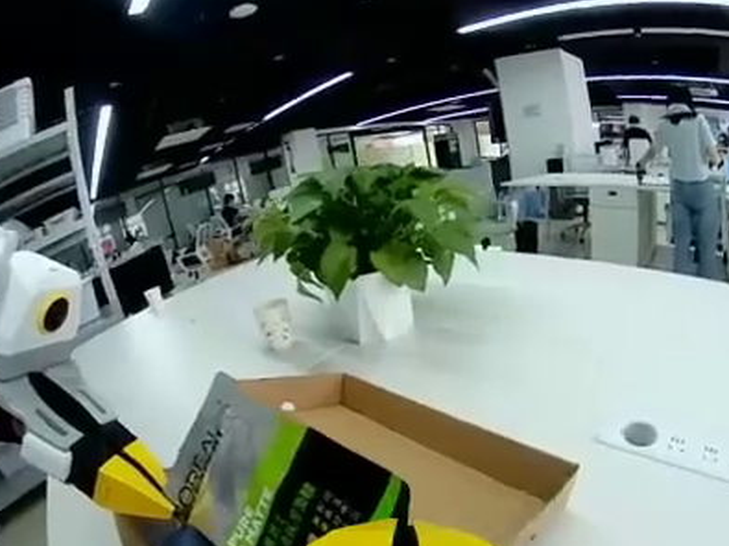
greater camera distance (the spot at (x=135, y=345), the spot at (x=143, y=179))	the spot at (x=143, y=179)
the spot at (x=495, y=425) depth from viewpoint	0.392 m
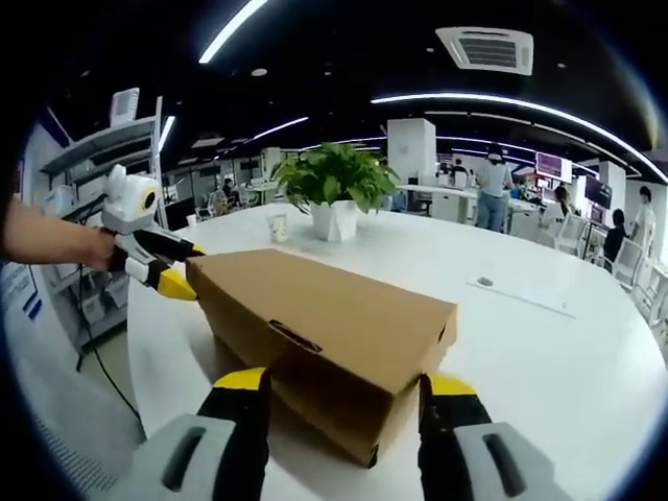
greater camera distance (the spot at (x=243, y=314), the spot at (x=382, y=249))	the spot at (x=382, y=249)
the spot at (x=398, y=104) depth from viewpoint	3.804 m
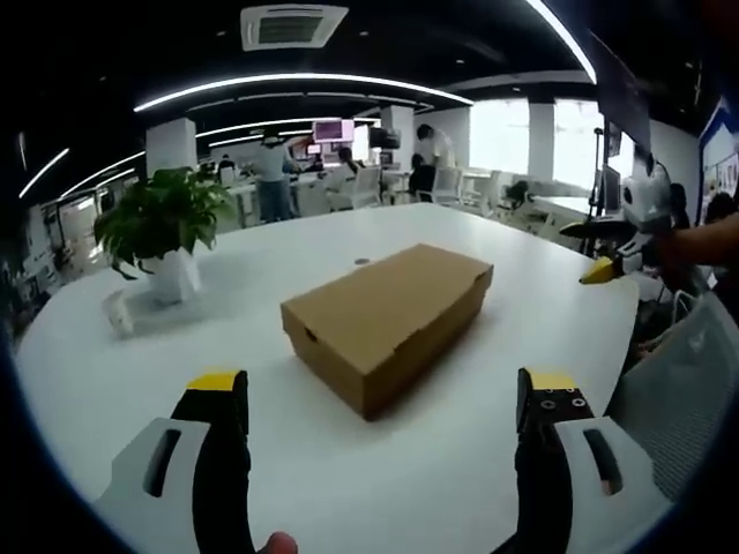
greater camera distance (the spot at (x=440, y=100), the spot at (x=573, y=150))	the spot at (x=440, y=100)
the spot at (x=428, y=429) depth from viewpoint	0.221 m
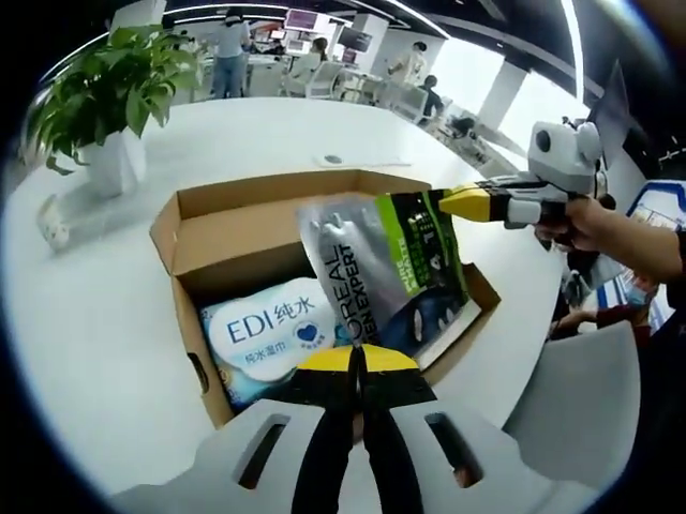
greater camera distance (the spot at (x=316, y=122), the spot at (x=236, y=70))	the spot at (x=236, y=70)
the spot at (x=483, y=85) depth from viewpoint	3.372 m
